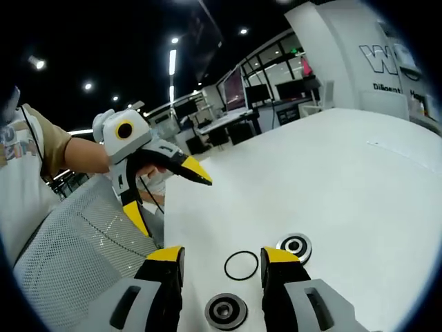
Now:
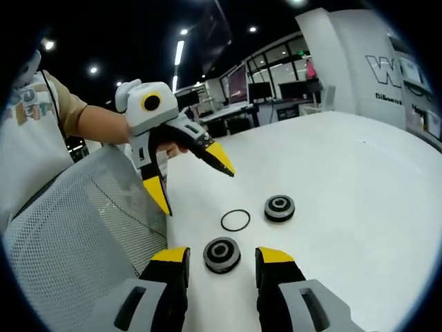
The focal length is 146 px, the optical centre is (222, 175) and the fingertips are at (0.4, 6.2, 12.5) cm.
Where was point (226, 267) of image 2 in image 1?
[232, 327]
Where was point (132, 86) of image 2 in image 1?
[107, 116]
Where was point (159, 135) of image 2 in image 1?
[137, 161]
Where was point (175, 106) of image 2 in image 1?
[147, 130]
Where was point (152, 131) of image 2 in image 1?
[129, 157]
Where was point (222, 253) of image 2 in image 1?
[225, 314]
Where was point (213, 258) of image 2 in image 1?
[216, 319]
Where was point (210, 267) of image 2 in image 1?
[214, 325]
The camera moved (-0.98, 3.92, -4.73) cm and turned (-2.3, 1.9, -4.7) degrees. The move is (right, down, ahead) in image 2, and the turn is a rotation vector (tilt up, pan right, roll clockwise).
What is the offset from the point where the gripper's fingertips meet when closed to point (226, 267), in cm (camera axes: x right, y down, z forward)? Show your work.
In image 1: (232, 327)
Lens distortion: too large to triangulate
Depth by eye ≈ 13.0 cm
Right of the camera ≈ 0.4 cm
Down from the camera ≈ 9.5 cm
Offset = (right, down, depth) - fingertips = (0.4, 9.5, 13.0) - (0.4, 6.2, 12.5) = (0.0, 3.3, 0.5) cm
Between the fingers? no
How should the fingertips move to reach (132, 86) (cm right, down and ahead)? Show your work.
In image 1: (107, 116)
Lens distortion: too large to triangulate
Depth by eye ≈ 15.5 cm
Right of the camera ≈ -13.2 cm
Down from the camera ≈ -13.1 cm
Offset = (right, down, depth) - fingertips = (-13.2, -13.1, 15.5) - (0.4, 6.2, 12.5) = (-13.6, -19.3, 3.0) cm
Between the fingers? no
